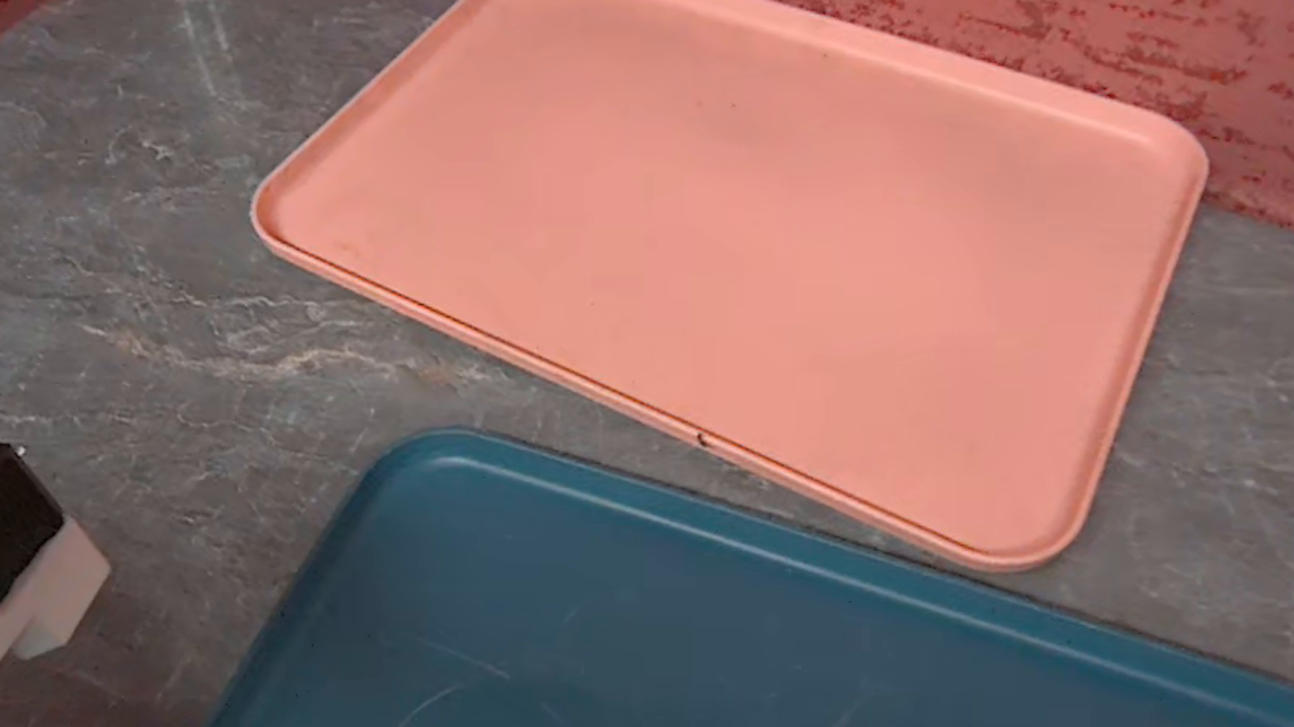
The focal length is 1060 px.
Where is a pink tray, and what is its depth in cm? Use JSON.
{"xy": [830, 241], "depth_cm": 47.7}
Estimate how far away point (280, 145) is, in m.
0.538
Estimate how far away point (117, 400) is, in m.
0.445
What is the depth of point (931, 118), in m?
0.520
